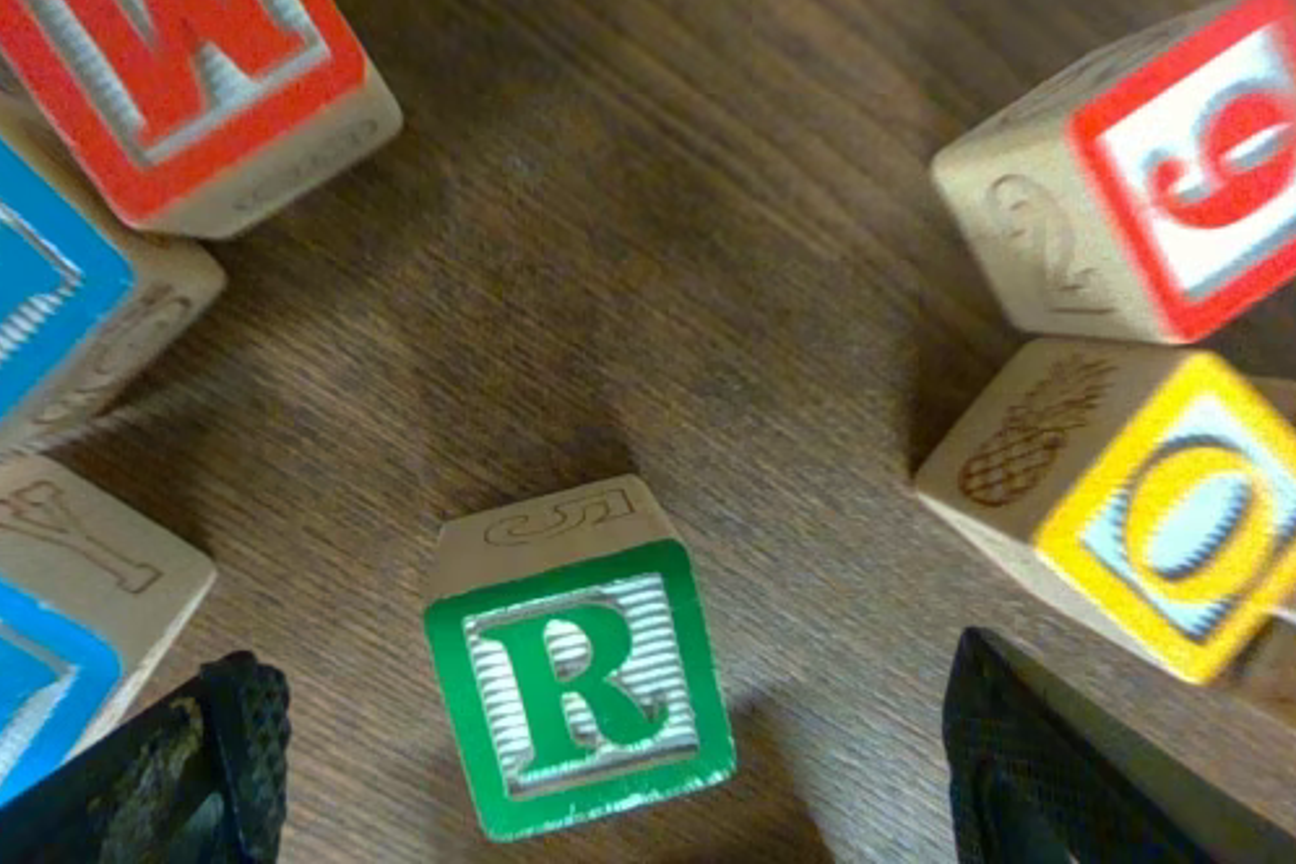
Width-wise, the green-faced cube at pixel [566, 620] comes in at 3.0 centimetres.
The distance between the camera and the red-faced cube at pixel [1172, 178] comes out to 9.3 centimetres.
